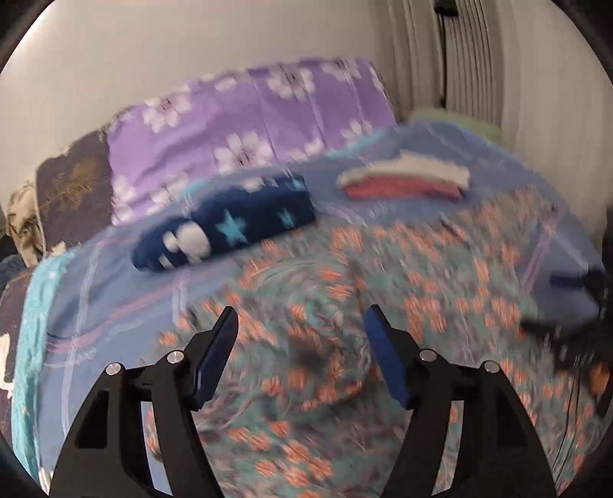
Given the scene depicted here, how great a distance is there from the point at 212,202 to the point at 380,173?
340 mm

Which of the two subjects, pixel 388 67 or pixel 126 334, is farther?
pixel 388 67

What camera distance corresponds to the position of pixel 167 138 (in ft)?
2.569

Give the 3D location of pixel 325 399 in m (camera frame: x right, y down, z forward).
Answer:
(0.018, 0.130, 0.176)

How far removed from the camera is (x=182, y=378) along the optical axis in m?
0.064

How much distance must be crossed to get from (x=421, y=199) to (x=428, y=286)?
0.233m

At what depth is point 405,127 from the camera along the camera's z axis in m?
0.797

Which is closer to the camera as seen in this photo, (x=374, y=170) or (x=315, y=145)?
(x=374, y=170)

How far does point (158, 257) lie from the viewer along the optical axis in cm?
38.6

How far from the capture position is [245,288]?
28.8cm

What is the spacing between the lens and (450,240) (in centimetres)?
30.7

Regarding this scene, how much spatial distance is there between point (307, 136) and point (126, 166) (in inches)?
32.06

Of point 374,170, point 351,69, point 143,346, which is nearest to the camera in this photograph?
point 143,346

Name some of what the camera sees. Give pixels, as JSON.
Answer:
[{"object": "turquoise cloth", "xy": [31, 307]}, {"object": "shirt", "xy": [326, 307]}]

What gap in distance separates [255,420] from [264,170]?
2.146 feet

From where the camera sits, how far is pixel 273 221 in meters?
0.378

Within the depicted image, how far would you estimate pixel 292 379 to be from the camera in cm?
19.7

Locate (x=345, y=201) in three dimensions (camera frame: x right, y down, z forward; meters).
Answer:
(0.090, -0.108, 0.512)
